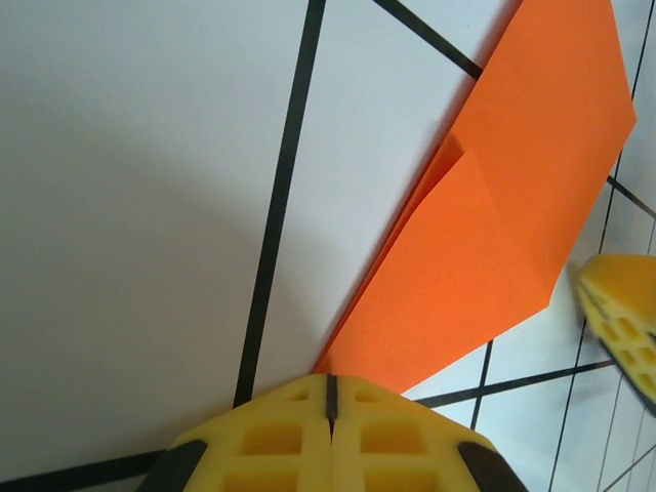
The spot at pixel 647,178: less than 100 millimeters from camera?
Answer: no
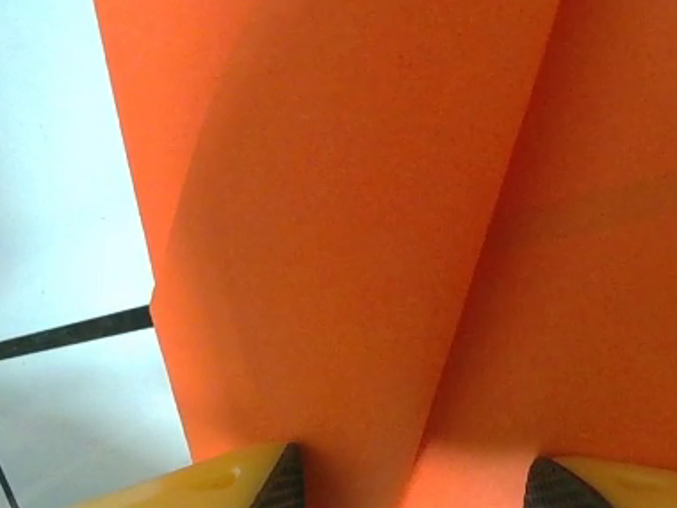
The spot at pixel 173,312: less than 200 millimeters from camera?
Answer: yes
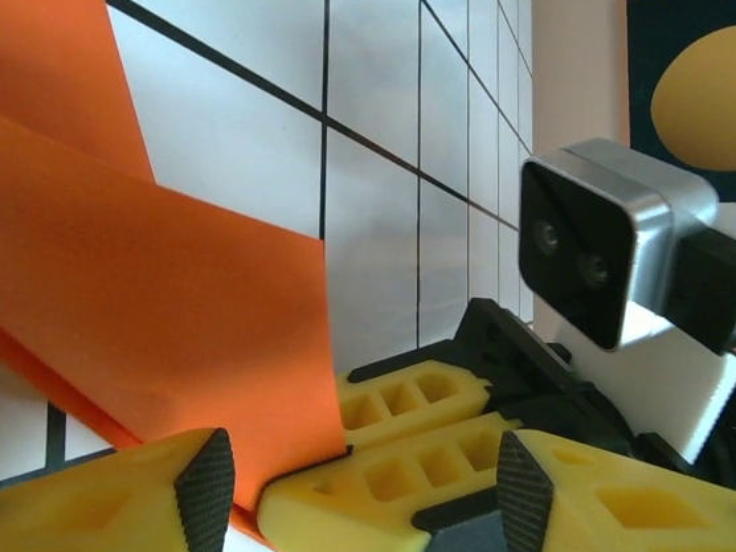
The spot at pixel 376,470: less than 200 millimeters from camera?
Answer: yes
